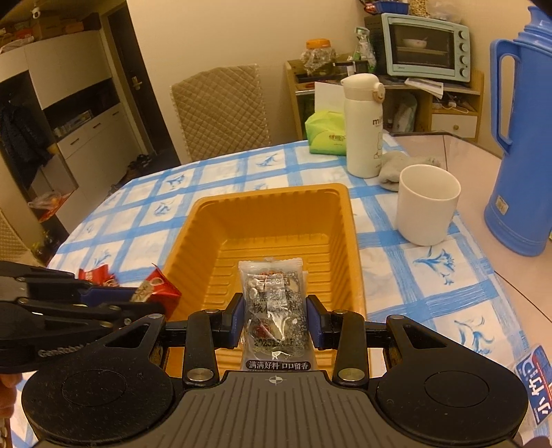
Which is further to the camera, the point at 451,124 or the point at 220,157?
the point at 451,124

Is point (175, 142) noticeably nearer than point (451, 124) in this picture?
No

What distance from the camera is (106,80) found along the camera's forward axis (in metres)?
2.123

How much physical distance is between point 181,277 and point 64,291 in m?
0.154

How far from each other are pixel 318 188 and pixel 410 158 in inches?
9.31

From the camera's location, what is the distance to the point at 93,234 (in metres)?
0.506

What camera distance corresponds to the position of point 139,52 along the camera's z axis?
2168 millimetres

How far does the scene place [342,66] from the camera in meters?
0.874

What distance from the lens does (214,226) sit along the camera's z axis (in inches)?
14.80

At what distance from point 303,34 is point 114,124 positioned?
240.7cm

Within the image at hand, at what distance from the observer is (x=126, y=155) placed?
2.584m

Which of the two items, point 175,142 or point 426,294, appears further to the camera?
point 175,142

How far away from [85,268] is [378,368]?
0.532 m

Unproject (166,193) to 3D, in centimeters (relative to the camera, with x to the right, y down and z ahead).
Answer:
(-25.5, -10.6, 55.9)

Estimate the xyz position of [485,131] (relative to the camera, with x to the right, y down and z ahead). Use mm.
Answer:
(994, -507, 842)

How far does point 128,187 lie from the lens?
2.116 feet

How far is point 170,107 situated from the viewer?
125.3 cm

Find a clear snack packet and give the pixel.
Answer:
(274, 310)
